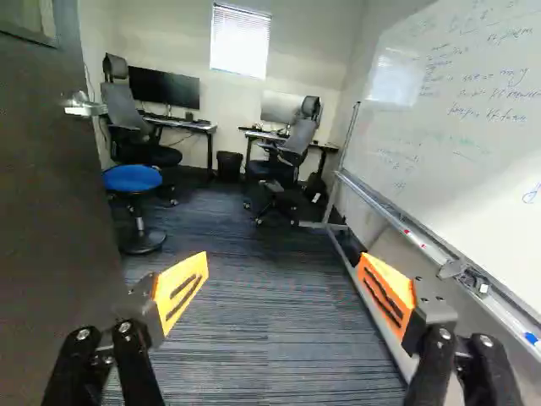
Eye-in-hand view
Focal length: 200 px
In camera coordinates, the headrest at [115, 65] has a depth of 1.66 metres.
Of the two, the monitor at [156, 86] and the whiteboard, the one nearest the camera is the whiteboard.
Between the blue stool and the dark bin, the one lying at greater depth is the dark bin.
